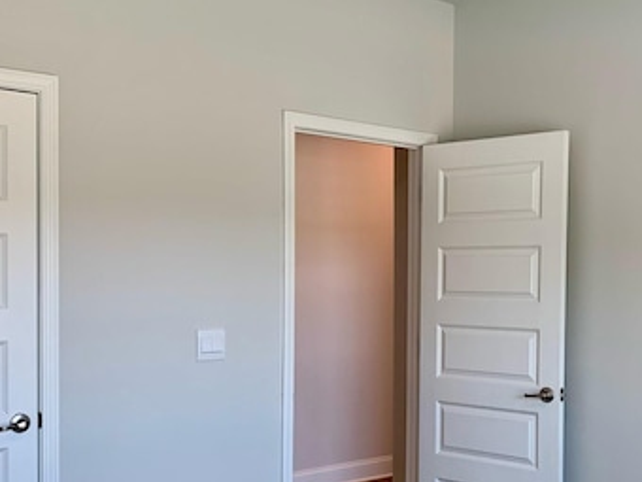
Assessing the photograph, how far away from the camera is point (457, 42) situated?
4325 millimetres

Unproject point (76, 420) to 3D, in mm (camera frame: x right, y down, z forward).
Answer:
(-887, 658, 3151)

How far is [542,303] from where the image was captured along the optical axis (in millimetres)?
3596

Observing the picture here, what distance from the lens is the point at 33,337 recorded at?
307cm

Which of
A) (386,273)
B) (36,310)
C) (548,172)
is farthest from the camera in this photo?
(386,273)

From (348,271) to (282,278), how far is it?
8.14ft

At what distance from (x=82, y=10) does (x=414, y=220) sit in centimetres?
182

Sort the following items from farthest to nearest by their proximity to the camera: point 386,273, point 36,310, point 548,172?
1. point 386,273
2. point 548,172
3. point 36,310

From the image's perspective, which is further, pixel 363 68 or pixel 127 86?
pixel 363 68

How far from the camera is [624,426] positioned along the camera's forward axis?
3.44m

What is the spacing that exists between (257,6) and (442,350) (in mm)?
1736

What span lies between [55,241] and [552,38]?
231cm

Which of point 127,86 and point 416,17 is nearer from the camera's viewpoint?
point 127,86

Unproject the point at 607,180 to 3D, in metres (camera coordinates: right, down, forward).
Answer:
(1.23, -0.26, 3.58)

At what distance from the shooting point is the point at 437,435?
13.1 feet

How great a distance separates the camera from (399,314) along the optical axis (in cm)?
452

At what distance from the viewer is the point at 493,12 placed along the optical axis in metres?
4.13

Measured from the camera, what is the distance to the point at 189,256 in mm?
3443

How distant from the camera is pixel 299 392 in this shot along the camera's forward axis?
5889mm

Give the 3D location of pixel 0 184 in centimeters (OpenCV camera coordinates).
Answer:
(-108, -18, 304)

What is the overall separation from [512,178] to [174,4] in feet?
5.16

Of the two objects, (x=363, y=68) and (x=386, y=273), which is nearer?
(x=363, y=68)

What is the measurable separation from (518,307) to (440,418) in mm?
695
